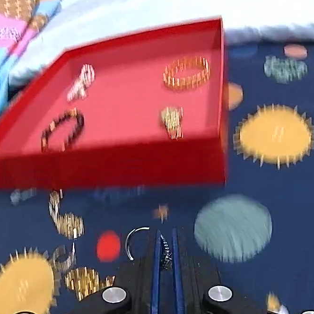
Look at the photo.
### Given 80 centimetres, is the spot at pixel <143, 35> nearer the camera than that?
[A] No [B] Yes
B

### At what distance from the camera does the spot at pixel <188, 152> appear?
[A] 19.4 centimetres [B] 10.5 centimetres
A

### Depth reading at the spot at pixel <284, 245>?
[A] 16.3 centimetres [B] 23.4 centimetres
A

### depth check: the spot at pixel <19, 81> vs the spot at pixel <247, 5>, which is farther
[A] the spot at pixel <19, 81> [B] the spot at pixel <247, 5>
A

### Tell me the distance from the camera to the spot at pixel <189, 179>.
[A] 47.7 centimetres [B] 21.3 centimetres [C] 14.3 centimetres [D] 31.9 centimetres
B

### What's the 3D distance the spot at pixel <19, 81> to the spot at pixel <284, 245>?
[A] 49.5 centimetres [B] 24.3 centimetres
A

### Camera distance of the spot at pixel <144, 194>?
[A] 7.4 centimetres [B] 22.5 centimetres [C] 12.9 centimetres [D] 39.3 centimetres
B

